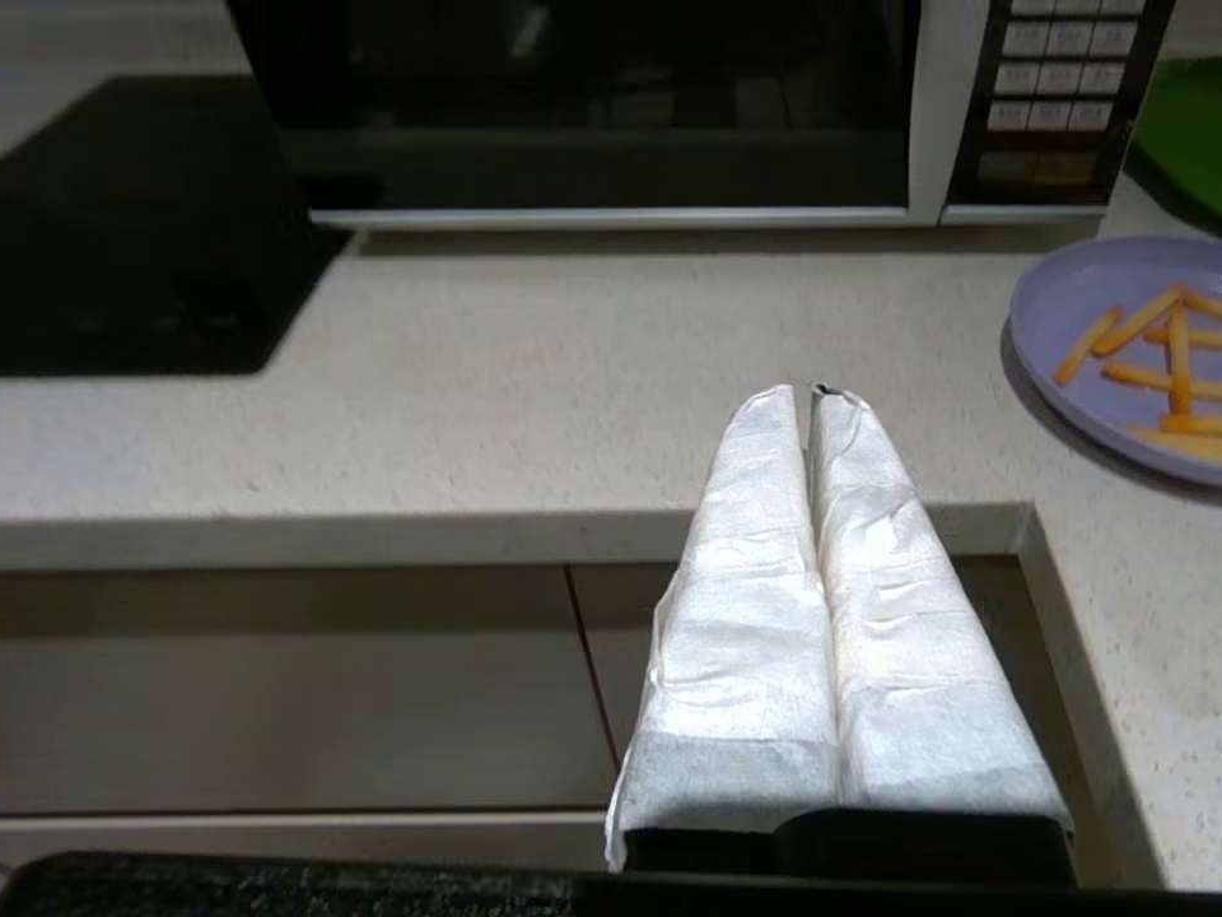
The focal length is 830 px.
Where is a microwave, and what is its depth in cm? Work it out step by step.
Position in the image: (479, 112)
Opposite edges: (273, 115), (1136, 115)
Apparent size = 1136 - 273 = 863 px
True size ~ 46.2 cm
Distance from the camera = focal length * true size / apparent size = 830 * 46.2 / 863 = 44.4 cm
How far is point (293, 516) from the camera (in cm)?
36.8
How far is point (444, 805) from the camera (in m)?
0.624
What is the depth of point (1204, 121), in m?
0.613
